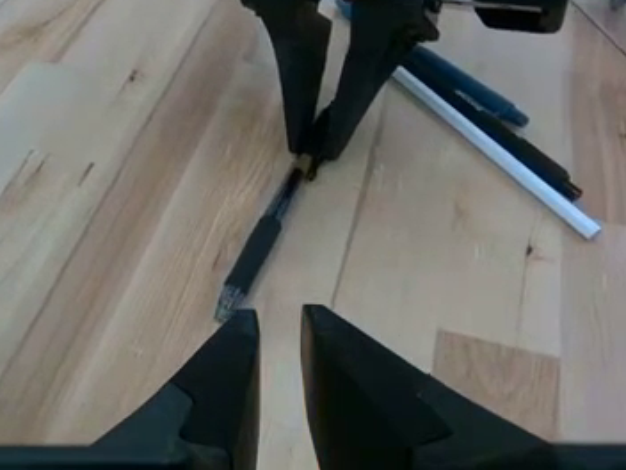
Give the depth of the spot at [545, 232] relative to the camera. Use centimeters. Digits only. 27.7
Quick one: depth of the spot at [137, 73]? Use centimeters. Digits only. 33.4
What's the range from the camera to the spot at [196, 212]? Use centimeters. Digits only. 27.4
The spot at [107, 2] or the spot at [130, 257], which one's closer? spot at [130, 257]
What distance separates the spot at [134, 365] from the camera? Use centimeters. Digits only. 22.6
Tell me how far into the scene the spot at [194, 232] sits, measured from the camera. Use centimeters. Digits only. 26.7
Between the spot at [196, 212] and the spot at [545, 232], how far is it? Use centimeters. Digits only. 15.9
